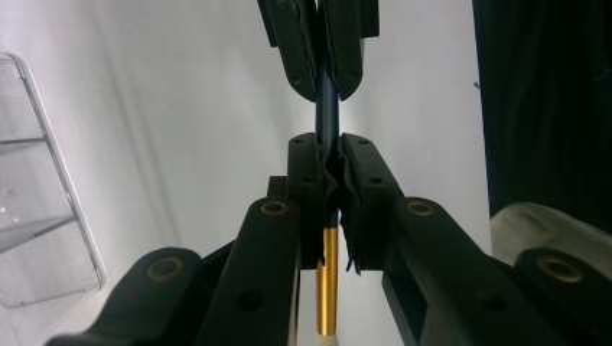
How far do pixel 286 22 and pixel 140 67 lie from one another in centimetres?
9.9

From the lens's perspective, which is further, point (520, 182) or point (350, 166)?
point (520, 182)

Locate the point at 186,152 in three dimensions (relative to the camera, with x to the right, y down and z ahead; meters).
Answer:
(-0.061, -0.011, 0.160)

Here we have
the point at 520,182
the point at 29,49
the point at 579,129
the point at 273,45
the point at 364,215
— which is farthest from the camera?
the point at 520,182

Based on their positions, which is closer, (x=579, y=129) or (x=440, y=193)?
(x=440, y=193)

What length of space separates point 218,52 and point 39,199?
120 mm

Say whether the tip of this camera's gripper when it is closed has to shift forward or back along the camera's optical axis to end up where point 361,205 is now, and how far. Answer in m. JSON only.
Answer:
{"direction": "back", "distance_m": 0.043}

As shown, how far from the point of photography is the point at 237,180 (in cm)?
16.3

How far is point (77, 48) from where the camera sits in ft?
0.490

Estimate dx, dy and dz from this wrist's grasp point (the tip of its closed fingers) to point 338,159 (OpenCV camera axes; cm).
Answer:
(0.5, 0.1, -1.8)

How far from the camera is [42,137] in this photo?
0.506ft

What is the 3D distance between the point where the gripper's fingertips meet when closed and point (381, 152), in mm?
64

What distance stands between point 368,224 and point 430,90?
0.382 feet

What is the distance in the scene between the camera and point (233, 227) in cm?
16.8

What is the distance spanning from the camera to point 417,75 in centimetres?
15.6

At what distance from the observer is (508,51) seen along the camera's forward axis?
210mm

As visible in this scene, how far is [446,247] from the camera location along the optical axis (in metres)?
0.051

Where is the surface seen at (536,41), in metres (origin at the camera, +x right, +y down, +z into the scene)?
(0.148, -0.085, 0.200)

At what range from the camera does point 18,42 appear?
5.84 inches

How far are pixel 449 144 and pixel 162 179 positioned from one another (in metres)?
0.150

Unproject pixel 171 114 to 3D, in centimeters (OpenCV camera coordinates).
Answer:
(-6.8, -2.9, 15.6)

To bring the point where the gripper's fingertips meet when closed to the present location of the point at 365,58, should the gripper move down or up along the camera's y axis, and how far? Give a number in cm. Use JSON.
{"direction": "up", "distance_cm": 5.2}

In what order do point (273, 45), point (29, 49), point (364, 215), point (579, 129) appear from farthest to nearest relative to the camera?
1. point (579, 129)
2. point (29, 49)
3. point (273, 45)
4. point (364, 215)

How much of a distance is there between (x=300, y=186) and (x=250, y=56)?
0.360 feet

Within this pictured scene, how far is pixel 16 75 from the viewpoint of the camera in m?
0.149

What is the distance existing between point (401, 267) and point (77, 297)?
0.191 metres
